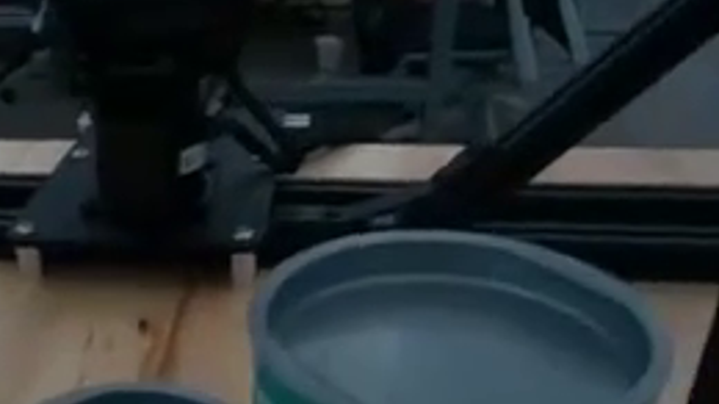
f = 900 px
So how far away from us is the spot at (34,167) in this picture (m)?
0.56 meters
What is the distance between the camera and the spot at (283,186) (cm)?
49 centimeters
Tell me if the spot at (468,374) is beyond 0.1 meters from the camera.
Yes
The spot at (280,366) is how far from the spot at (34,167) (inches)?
19 inches
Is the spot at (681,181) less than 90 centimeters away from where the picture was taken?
Yes
